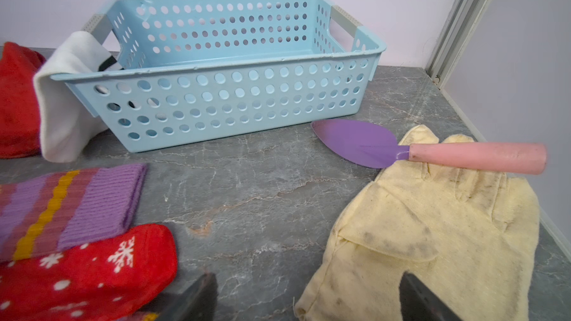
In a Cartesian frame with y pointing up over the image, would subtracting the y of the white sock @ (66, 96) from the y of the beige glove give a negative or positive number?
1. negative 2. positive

1. negative

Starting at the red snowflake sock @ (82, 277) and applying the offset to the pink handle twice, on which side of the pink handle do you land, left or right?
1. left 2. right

2. right

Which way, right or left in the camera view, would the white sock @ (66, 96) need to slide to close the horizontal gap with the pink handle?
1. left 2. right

2. right

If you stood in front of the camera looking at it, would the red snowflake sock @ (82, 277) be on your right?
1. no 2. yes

2. yes

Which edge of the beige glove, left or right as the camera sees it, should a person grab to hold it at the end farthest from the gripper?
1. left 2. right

2. right

